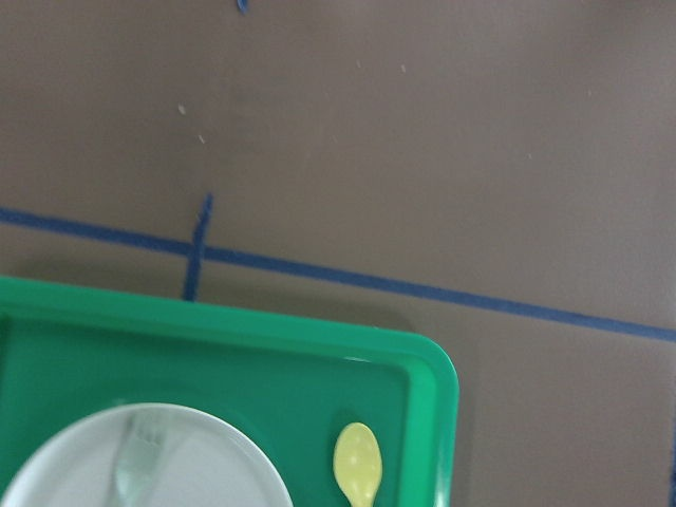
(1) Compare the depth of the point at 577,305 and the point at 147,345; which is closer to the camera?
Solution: the point at 147,345
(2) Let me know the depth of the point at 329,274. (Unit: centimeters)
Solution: 35.1cm
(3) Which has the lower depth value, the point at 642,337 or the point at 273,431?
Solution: the point at 273,431
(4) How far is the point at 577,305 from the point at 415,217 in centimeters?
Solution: 15.0cm
